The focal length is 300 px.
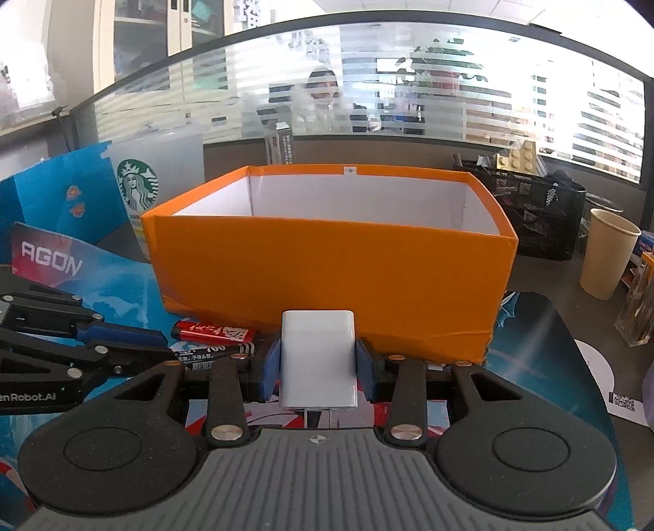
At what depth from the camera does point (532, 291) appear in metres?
0.279

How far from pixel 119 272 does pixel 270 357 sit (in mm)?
357

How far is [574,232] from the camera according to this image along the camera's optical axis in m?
0.311

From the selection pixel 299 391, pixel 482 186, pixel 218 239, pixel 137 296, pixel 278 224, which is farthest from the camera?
pixel 137 296

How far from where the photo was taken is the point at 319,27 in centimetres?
39.1

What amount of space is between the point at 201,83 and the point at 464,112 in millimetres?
497

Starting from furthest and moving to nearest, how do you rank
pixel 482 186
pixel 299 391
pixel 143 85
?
1. pixel 143 85
2. pixel 482 186
3. pixel 299 391

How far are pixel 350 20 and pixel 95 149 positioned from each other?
0.532m

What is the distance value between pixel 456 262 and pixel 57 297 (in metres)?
0.256

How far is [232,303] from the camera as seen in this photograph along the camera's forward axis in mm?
237

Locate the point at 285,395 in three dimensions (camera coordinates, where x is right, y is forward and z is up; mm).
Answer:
(-13, 129, -56)

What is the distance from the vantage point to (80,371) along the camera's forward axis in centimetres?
10.3

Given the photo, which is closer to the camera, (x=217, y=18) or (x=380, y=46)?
(x=380, y=46)

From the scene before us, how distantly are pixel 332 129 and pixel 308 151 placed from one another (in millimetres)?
57

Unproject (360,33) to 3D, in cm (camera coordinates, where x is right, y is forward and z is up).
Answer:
(7.2, 37.8, 38.2)

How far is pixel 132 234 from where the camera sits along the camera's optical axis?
512 millimetres

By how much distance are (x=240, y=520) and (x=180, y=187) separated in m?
0.395

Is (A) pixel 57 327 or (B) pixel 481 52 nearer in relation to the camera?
(A) pixel 57 327

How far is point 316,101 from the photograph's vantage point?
46.2 centimetres

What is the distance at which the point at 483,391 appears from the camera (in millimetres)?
73

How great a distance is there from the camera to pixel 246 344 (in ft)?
0.740

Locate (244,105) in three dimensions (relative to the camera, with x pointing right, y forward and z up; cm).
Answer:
(-13.4, 50.6, 31.1)

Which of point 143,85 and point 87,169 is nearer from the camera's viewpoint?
point 87,169
